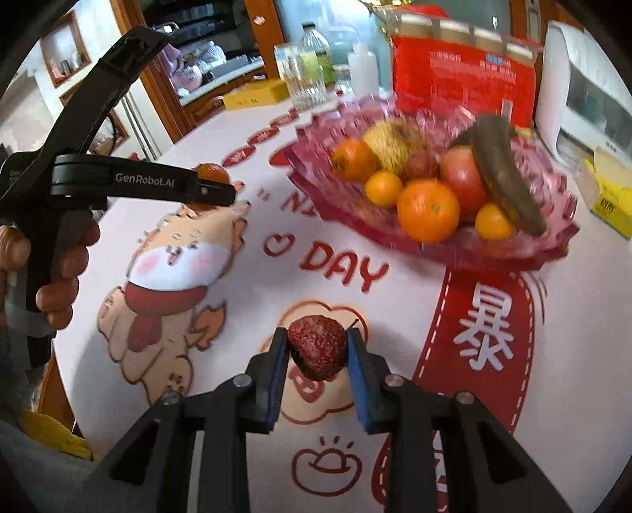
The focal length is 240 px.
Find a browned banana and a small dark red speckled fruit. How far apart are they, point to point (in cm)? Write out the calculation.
Browned banana: pixel (506, 174), depth: about 11.6 cm
Small dark red speckled fruit: pixel (317, 347), depth: about 10.7 cm
Gap in the image plane: about 16.3 cm
Depth gap = 11.6 - 10.7 = 0.9 cm
Distance = sqrt(gap in the image plane^2 + depth gap^2) = sqrt(16.3^2 + 0.9^2) = 16.3 cm
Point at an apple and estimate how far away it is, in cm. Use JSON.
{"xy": [462, 178], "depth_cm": 15.8}
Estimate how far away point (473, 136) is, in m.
0.140
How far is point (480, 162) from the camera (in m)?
0.133
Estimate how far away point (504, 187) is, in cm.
11.8
